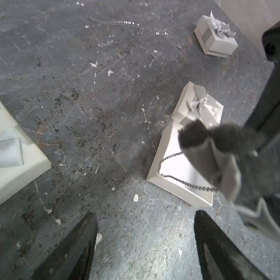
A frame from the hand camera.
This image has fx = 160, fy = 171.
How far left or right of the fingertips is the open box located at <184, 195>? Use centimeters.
4.5cm right
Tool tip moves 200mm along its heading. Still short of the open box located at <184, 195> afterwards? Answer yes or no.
No
